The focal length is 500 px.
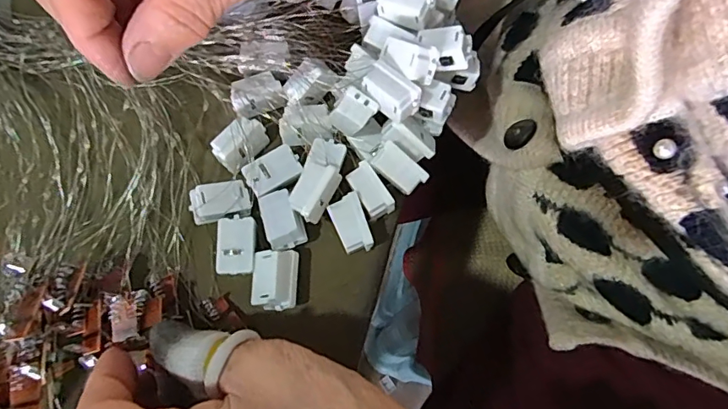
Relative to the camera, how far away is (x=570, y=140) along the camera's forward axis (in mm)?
207

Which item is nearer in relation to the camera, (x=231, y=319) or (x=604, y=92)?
(x=604, y=92)

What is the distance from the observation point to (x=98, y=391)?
17.1 centimetres

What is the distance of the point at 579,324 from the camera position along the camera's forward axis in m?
0.289

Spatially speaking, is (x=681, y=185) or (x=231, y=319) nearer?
(x=681, y=185)

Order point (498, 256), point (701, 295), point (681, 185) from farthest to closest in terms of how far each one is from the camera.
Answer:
point (498, 256), point (701, 295), point (681, 185)

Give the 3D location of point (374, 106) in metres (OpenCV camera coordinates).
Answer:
(0.005, -0.045, 0.227)

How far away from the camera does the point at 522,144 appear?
0.279 metres

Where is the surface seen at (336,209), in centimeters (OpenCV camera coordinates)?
(-1.3, 0.2, 23.0)

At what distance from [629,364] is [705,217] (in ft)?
0.370

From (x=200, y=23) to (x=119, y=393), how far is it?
0.132m

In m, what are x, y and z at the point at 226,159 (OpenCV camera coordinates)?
(-0.067, -0.022, 0.240)

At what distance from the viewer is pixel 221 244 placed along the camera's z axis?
0.754ft

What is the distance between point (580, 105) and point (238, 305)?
17.5 cm

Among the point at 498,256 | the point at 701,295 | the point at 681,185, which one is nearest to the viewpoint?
the point at 681,185

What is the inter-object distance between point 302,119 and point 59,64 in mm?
133

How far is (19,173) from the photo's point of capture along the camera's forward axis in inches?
8.82

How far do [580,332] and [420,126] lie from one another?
151 mm

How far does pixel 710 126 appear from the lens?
16.0 centimetres

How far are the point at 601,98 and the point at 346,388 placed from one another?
146mm

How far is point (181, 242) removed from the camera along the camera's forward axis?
24.3cm

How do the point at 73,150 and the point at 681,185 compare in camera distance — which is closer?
the point at 681,185

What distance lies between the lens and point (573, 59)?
207 millimetres
